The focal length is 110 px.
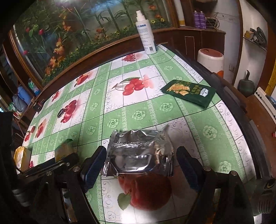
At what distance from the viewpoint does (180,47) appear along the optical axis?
93.5 centimetres

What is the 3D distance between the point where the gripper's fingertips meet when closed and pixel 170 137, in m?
0.044

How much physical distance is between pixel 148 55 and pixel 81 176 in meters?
0.394

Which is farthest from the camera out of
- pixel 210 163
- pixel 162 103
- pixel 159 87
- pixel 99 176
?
pixel 159 87

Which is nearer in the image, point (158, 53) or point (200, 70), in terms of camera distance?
point (200, 70)

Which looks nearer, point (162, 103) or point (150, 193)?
point (150, 193)

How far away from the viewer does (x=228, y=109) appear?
12.5 centimetres

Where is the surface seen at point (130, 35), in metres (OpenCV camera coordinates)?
(-0.104, -0.837, 0.821)

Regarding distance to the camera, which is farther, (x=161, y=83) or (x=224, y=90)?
(x=161, y=83)

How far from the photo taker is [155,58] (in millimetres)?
302

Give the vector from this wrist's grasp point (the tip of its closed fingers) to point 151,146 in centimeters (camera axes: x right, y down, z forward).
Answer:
(1.1, -0.5, -1.0)

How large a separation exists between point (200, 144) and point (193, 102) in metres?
0.076

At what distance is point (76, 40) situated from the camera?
0.733 m

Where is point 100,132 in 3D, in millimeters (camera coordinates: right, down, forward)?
(-74, 25, 183)

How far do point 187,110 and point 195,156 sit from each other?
7.5cm

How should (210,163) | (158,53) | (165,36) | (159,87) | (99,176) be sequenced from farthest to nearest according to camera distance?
(165,36) → (158,53) → (159,87) → (99,176) → (210,163)

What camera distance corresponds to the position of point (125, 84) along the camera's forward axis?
0.817ft

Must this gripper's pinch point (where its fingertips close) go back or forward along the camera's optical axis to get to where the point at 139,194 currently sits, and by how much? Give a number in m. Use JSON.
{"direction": "back", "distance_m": 0.022}

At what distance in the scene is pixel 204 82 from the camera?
0.170 m

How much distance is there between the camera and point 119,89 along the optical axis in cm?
24.4

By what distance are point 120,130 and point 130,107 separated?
5.0 centimetres

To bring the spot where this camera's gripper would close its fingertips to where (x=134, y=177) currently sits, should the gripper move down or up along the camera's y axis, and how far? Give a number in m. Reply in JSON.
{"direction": "down", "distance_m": 0.040}

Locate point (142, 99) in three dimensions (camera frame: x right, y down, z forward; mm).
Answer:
(3, -38, 205)

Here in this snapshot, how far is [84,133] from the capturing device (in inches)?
7.63

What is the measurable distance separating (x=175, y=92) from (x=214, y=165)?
133mm

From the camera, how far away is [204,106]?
0.474ft

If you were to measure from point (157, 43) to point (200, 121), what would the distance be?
3.572 ft
